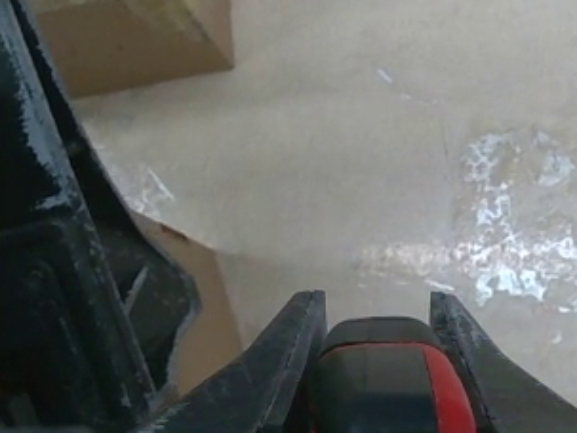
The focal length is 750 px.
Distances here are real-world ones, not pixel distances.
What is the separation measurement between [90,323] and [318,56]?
0.218m

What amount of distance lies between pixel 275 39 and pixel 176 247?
120mm

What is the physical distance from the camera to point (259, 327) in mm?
333

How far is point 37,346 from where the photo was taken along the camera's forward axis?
0.551 ft

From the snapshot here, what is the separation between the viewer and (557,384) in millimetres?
301

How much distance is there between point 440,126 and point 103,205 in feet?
0.590

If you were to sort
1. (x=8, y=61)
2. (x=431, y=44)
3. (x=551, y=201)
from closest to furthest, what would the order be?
(x=8, y=61) < (x=551, y=201) < (x=431, y=44)

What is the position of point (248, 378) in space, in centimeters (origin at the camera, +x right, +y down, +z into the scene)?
(-0.5, 2.1, 10.0)

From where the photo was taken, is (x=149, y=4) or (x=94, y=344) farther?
(x=149, y=4)

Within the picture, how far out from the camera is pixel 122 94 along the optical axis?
368mm

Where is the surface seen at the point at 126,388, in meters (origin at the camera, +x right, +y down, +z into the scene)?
(-0.034, 0.037, 0.166)

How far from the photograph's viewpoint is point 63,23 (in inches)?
11.74

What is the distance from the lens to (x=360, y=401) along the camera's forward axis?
83 millimetres

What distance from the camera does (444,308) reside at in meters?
0.131

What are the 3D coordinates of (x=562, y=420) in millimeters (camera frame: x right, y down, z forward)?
(31, 23, 81)

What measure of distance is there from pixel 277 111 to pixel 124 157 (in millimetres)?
74

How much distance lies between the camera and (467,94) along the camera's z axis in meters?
0.333

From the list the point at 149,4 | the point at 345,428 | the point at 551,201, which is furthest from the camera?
the point at 551,201

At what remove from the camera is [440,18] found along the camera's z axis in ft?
1.124

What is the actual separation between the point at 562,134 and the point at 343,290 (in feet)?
0.391

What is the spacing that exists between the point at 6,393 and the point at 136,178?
0.196 m

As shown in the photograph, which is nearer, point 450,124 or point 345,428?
point 345,428

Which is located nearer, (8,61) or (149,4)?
(8,61)
